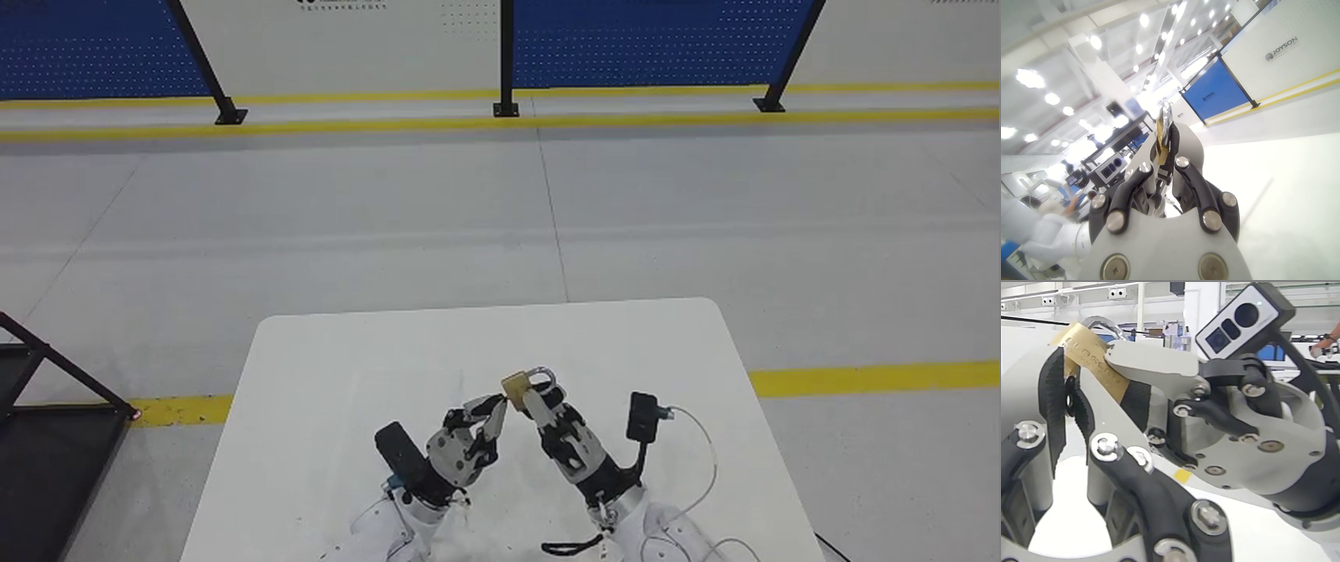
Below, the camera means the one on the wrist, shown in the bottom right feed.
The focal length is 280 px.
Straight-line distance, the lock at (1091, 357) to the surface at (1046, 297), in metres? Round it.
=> I'd say 6.92 m.
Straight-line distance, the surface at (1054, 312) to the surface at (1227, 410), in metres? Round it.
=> I'd say 6.93 m.
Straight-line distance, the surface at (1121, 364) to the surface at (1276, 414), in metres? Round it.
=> I'd say 0.08 m.
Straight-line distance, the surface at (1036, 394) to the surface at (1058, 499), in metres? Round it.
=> I'd say 0.49 m.
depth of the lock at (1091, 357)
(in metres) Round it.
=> Its depth is about 0.14 m.
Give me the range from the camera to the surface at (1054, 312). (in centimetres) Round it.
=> 604 cm.
